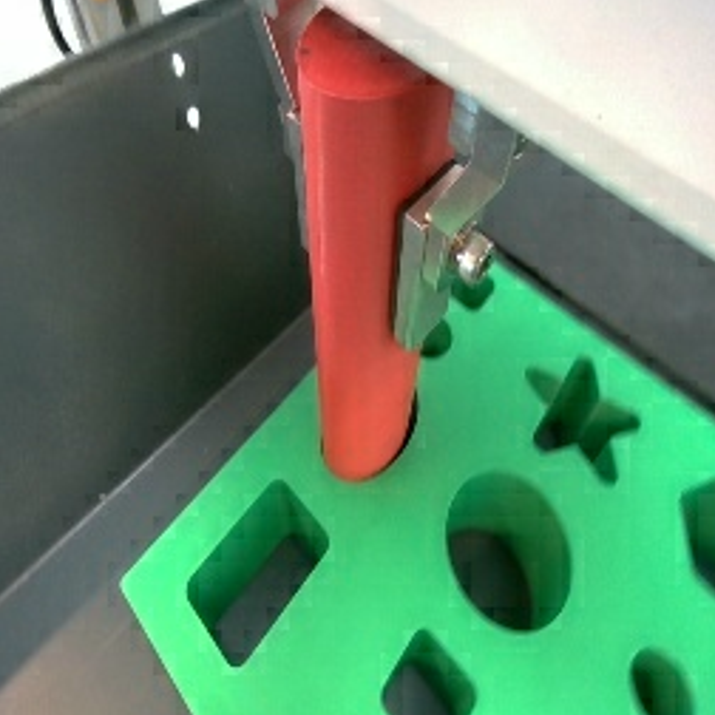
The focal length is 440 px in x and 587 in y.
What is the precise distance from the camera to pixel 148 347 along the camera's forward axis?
24.8 centimetres

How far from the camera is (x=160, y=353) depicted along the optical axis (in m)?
0.25

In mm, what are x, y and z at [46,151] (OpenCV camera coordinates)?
(-137, -68, 192)

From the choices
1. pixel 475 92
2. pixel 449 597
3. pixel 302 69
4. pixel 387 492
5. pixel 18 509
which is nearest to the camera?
pixel 475 92

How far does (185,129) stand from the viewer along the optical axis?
0.759 feet

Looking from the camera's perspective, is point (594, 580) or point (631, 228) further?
point (631, 228)

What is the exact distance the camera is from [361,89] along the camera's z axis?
0.314 feet

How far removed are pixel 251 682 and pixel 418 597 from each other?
68mm

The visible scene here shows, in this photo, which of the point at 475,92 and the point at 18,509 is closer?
the point at 475,92

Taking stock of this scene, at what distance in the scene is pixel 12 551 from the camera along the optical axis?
0.728 ft

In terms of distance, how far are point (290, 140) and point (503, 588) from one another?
19.3cm

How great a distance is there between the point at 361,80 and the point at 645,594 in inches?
7.27

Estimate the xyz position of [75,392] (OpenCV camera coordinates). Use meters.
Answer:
(-0.147, 0.014, 0.226)

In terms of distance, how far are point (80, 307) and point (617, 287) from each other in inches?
12.98

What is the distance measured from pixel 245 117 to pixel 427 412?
0.16 metres

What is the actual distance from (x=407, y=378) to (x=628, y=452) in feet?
0.40

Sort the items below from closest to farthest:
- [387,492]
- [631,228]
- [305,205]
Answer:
[305,205]
[387,492]
[631,228]

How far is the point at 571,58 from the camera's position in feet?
0.21

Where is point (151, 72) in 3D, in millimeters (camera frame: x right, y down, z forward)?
(-100, -105, 213)

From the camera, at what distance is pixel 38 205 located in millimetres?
195

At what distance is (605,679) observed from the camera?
165 millimetres

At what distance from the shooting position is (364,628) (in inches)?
6.75

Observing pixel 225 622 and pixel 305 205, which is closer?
pixel 305 205
